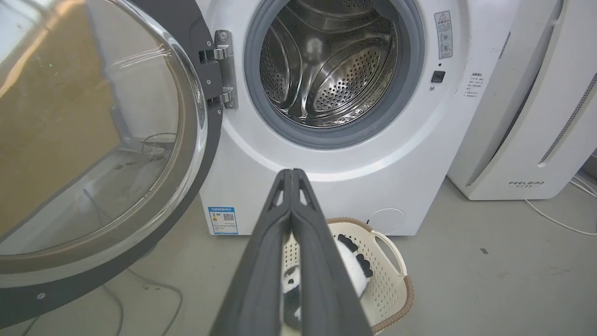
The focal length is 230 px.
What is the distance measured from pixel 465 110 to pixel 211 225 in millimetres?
678

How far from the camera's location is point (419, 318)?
1.687 feet

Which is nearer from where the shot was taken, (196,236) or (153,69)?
(153,69)

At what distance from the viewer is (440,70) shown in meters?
0.435

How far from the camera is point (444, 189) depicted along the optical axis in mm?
920

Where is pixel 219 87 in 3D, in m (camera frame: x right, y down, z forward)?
(-0.133, -0.132, 0.401)

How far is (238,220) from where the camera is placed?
62.9 centimetres

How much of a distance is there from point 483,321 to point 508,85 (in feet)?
2.189

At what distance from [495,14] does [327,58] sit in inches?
18.53

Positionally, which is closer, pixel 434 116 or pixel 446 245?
pixel 434 116

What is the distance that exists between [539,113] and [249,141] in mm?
833

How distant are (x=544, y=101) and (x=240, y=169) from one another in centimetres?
85.9

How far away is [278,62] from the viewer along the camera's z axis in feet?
2.502

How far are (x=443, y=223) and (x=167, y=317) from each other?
33.64 inches

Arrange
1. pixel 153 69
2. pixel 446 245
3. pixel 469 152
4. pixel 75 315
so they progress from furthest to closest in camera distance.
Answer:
pixel 469 152 → pixel 446 245 → pixel 75 315 → pixel 153 69

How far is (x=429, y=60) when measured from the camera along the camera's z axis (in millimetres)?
425

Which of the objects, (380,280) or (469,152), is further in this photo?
(469,152)

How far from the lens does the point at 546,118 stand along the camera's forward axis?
0.632m

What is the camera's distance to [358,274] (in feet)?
1.599

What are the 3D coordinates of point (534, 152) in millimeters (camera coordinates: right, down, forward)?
(784, -34, 704)

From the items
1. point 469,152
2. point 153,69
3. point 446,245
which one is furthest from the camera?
point 469,152

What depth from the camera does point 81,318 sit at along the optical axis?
494mm

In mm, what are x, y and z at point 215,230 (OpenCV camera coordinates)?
(-230, 196, 654)
